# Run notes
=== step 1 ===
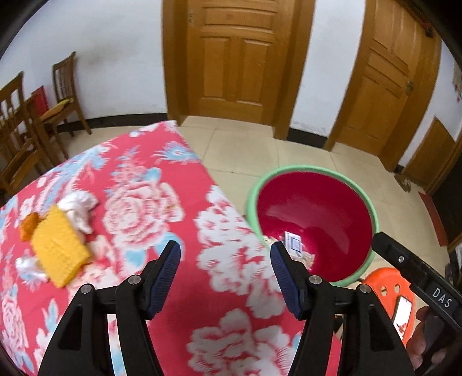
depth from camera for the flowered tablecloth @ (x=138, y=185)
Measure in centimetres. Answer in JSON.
{"answer_cm": 25.0}

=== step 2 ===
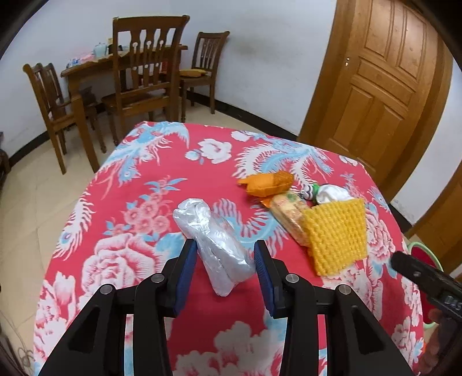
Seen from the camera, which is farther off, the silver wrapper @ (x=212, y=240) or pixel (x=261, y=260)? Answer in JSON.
{"answer": "silver wrapper @ (x=212, y=240)"}

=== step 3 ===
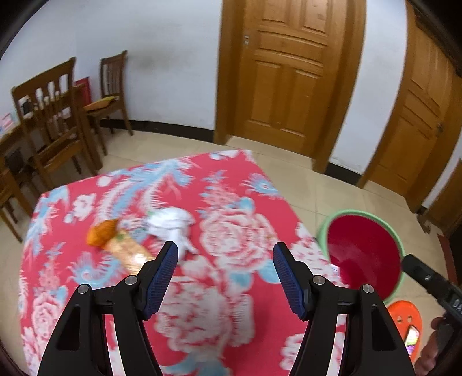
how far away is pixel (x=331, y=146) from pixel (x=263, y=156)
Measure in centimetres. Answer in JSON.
{"answer_cm": 56.9}

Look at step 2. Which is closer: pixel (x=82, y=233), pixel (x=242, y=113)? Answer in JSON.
{"answer": "pixel (x=82, y=233)"}

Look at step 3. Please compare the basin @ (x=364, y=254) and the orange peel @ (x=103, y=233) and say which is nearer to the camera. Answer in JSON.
{"answer": "orange peel"}

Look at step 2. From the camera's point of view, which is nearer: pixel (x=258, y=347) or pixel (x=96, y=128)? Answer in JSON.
{"answer": "pixel (x=258, y=347)"}

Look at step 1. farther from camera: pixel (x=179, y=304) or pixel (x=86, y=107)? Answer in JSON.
{"answer": "pixel (x=86, y=107)"}

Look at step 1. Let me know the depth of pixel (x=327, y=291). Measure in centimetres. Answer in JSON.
{"answer_cm": 6.3}

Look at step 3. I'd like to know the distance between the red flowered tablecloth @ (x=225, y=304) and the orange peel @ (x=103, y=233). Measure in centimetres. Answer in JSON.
{"answer_cm": 18.8}

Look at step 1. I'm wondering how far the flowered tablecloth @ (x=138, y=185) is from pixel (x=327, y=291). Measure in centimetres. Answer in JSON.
{"answer_cm": 26.7}

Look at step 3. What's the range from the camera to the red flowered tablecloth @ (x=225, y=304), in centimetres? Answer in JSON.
{"answer_cm": 19.3}

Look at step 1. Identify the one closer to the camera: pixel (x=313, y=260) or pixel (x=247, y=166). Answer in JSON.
{"answer": "pixel (x=313, y=260)"}

